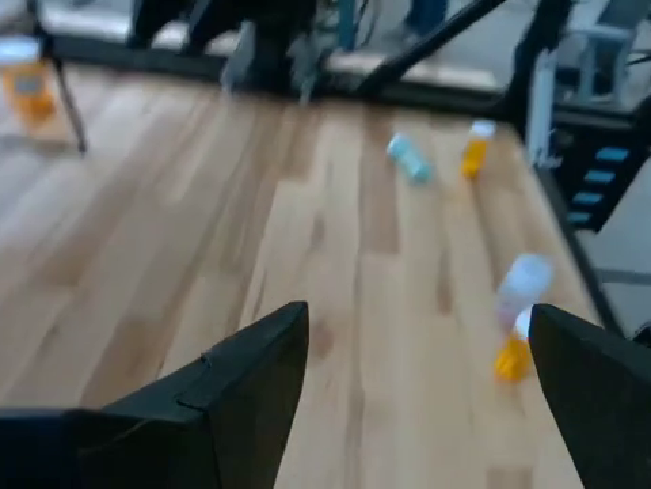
If the white bottle at 528,279 switched sides relative to the gripper, would it end up on the camera's right?
[a] yes
[b] no
Answer: b
Suppose a sound pulse were emitted from the camera. Which would it hit sooner, the white bottle at 528,279 or the slim orange bottle at 483,129?
[a] the slim orange bottle
[b] the white bottle
Answer: b
Panning which way, left or right, would be sensible if you want the slim orange bottle at 483,129 centred in the shot?
[a] left
[b] right
Answer: b
Suppose the lens faces south horizontally: is the white bottle at 528,279 more to the west or east of the image centre?
[a] west
[b] east
Answer: a
